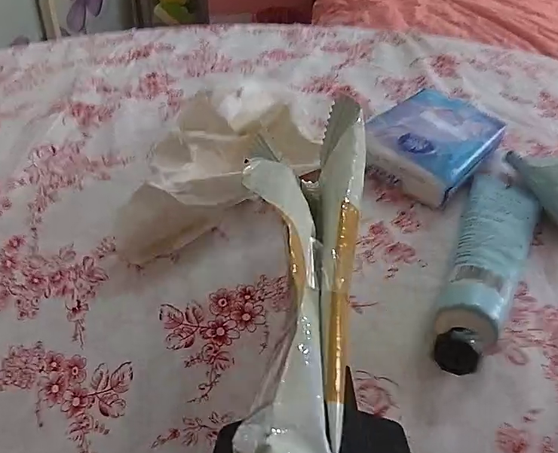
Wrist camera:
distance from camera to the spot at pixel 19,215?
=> 20.7 cm
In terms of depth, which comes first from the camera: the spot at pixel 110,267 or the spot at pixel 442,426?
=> the spot at pixel 442,426
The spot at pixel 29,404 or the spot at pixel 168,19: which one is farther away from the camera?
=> the spot at pixel 168,19
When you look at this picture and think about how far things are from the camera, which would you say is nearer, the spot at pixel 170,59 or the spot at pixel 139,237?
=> the spot at pixel 139,237
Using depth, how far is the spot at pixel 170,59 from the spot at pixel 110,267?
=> 20.5 cm
